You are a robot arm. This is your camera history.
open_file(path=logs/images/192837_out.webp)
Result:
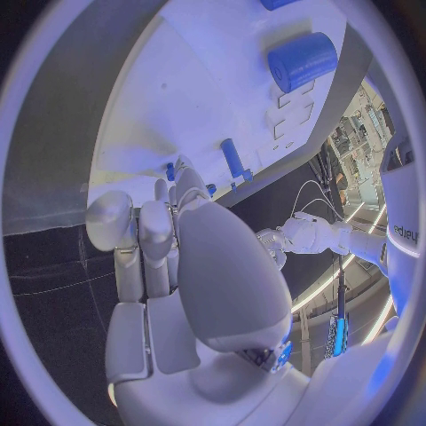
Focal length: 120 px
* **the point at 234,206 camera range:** 82.5 cm
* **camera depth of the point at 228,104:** 10.5 cm
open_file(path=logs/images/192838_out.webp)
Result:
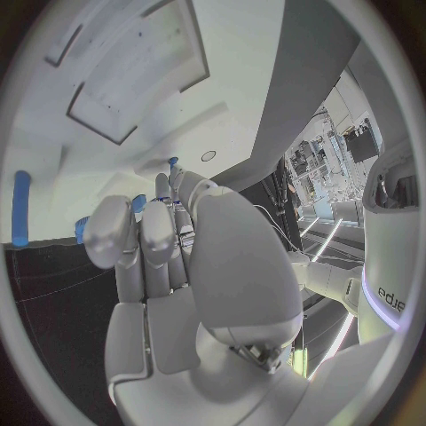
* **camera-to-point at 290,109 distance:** 13.0 cm
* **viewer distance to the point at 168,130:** 9.3 cm
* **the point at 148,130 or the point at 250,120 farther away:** the point at 250,120
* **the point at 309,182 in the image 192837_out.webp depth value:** 60.3 cm
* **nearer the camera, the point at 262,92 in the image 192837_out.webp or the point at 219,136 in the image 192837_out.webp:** the point at 262,92 in the image 192837_out.webp
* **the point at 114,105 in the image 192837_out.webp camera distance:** 5.7 cm
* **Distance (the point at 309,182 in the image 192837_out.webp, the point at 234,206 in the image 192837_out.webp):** 53.1 cm
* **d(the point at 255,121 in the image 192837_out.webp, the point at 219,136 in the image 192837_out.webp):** 5.5 cm
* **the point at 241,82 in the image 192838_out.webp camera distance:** 7.6 cm
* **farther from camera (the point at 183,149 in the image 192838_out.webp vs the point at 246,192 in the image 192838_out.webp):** the point at 246,192 in the image 192838_out.webp
